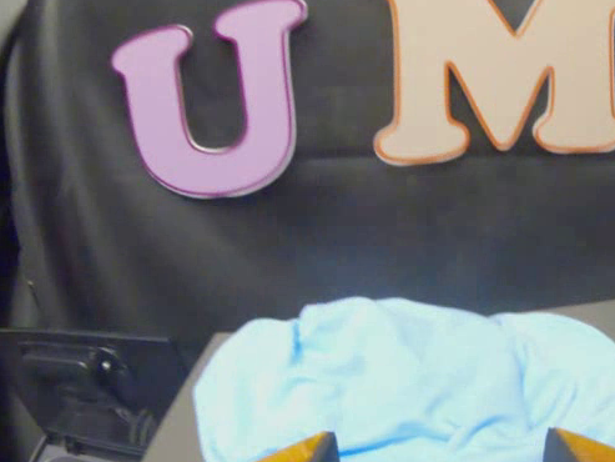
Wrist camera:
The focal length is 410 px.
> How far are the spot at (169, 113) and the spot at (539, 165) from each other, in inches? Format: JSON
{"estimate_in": 21.7}
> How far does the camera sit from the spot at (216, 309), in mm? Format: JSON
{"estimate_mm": 697}
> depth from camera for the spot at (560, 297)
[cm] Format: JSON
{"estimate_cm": 56.9}
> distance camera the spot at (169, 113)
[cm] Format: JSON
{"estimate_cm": 58.2}
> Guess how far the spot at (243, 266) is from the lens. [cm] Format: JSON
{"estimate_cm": 65.5}
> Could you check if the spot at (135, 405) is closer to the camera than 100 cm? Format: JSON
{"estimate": true}
